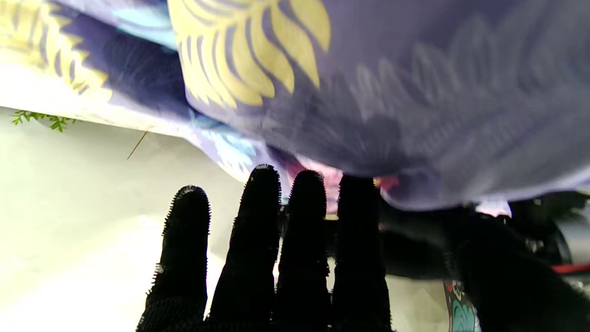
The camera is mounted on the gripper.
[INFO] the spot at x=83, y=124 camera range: 22.1 inches
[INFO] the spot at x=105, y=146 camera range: 22.6 inches
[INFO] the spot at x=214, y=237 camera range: 27.0 inches
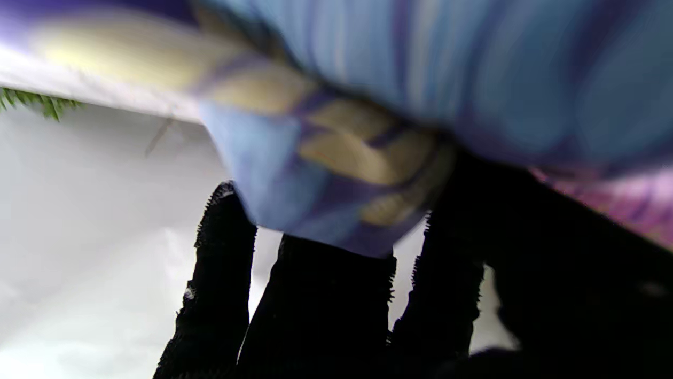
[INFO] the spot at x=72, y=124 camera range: 18.7 inches
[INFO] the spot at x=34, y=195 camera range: 17.4 inches
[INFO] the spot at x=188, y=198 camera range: 21.4 inches
